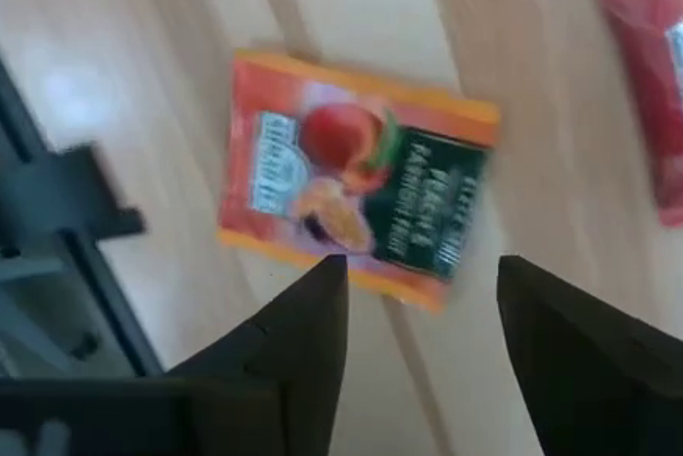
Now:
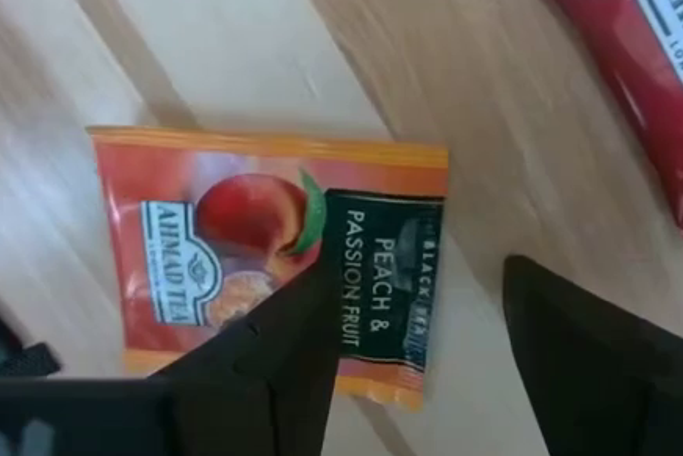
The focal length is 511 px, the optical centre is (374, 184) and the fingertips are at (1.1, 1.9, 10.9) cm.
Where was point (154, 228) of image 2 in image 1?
[263, 132]
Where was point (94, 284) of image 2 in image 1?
[194, 163]
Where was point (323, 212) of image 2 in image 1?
[394, 142]
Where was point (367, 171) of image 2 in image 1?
[436, 116]
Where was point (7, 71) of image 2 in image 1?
out of view
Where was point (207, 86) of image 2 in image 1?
[333, 32]
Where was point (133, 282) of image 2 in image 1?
[234, 169]
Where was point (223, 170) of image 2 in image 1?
[328, 97]
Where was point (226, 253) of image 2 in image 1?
[314, 161]
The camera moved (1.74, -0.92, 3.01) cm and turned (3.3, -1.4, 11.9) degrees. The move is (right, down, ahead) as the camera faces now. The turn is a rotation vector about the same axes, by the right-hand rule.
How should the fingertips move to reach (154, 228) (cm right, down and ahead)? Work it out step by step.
In image 1: (263, 132)
Lens distortion: small
Corrected for the turn = (263, 132) rotated by (-3.3, 1.4, -11.9) degrees = (271, 184)
Shift in x = 271 − 154 = 117 px
Pixels from centre = 271 − 374 = -103 px
Depth = (focal length × move right − pixels from centre × move ahead) / shift = (511 × 1.74 − (-103) × 3.01) / 117 = (889.14 − (-310.03)) / 117 = 1199.17 / 117 = 10.2 cm
Right of the camera = (x − centre x) × depth / focal length = (154 − 374) × 10.2 / 511 = -4.4 cm
Down from the camera = (y − centre y) × depth / focal length = (228 − 184) × 10.2 / 511 = 0.9 cm
Offset = (right, down, depth) − fingertips = (-4.4, 0.9, 10.2) − (1.1, 1.9, 10.9) = (-5.5, -1.0, -0.7) cm
If I closed now, would that point be between the fingertips? no
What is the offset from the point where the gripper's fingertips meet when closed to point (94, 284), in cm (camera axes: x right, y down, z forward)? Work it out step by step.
In image 1: (194, 163)
Lens distortion: small
Corrected for the turn = (194, 163) rotated by (-3.3, 1.4, -11.9) degrees = (210, 228)
Shift in x = 210 − 94 = 116 px
Pixels from centre = 210 − 374 = -164 px
Depth = (focal length × move right − pixels from centre × move ahead) / shift = (511 × 1.74 − (-164) × 3.01) / 116 = (889.14 − (-493.64)) / 116 = 1382.78 / 116 = 11.9 cm
Right of the camera = (x − centre x) × depth / focal length = (94 − 374) × 11.9 / 511 = -6.5 cm
Down from the camera = (y − centre y) × depth / focal length = (284 − 184) × 11.9 / 511 = 2.3 cm
Offset = (right, down, depth) − fingertips = (-6.5, 2.3, 11.9) − (1.1, 1.9, 10.9) = (-7.6, 0.4, 1.0) cm
If I closed now, would that point be between the fingertips? no
